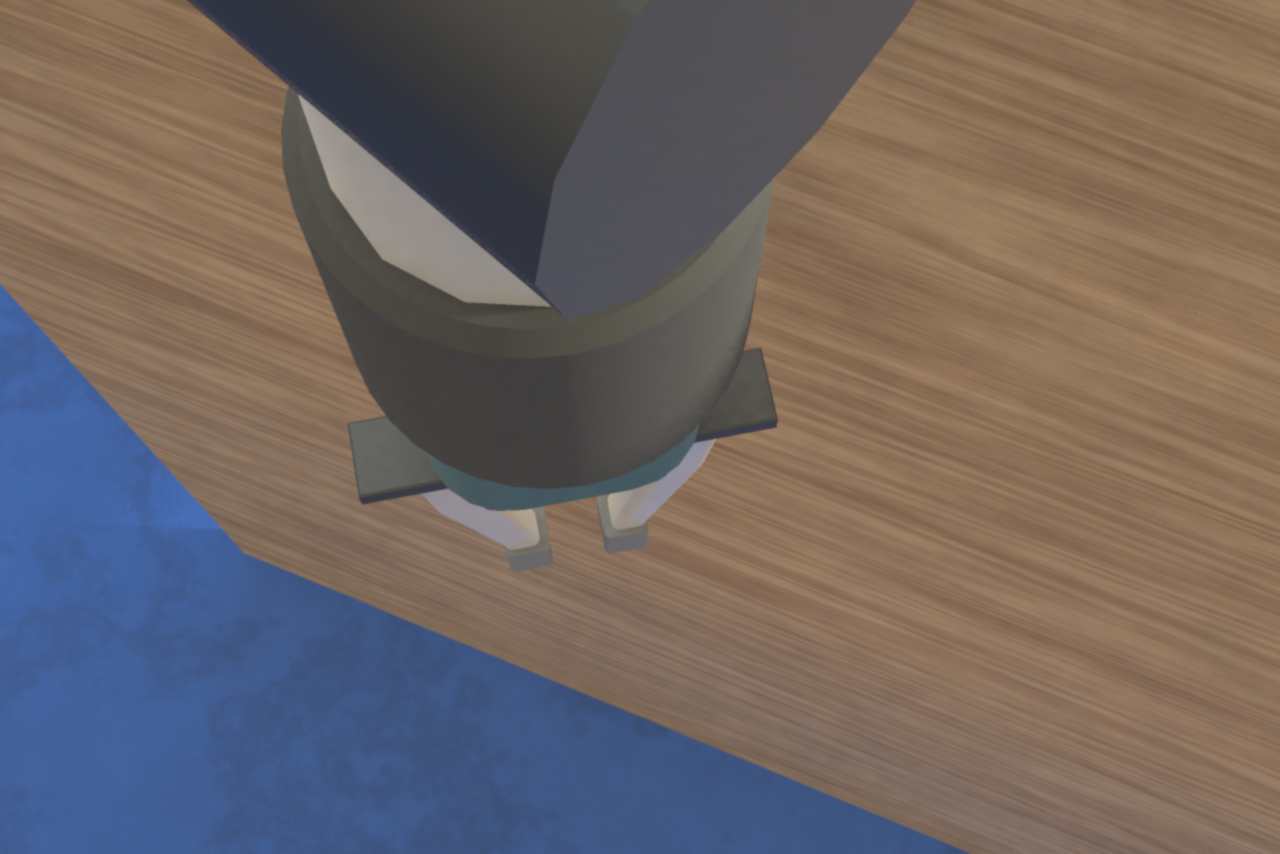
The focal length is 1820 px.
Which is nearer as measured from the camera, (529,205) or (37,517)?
(529,205)

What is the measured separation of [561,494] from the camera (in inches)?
14.19

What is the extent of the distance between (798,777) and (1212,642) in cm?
74.6

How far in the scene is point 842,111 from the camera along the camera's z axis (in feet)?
1.338

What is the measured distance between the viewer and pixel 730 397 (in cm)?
37.5

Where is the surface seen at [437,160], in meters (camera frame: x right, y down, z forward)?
(-0.018, -0.024, 0.165)

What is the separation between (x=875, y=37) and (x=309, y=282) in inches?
20.16

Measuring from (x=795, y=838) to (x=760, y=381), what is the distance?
1.063 metres

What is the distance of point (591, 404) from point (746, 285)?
2.9cm

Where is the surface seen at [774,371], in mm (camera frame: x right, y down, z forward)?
(43, -18, 580)

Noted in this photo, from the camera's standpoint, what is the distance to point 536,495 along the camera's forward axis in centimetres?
35.8

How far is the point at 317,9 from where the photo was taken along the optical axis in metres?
0.162

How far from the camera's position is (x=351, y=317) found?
26.0cm

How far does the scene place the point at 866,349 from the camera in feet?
1.746

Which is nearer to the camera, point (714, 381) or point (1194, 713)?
point (714, 381)

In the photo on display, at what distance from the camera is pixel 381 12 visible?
15.7 centimetres

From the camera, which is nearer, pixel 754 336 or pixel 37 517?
pixel 754 336

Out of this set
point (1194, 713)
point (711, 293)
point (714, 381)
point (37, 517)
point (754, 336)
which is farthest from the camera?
point (37, 517)

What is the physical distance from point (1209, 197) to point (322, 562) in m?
1.029

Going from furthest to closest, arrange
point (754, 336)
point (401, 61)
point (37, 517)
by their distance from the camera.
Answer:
point (37, 517) > point (754, 336) > point (401, 61)

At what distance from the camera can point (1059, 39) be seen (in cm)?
34.8

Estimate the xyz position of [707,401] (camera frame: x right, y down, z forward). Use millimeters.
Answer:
(11, -4, 296)

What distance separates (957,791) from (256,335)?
1.904 ft
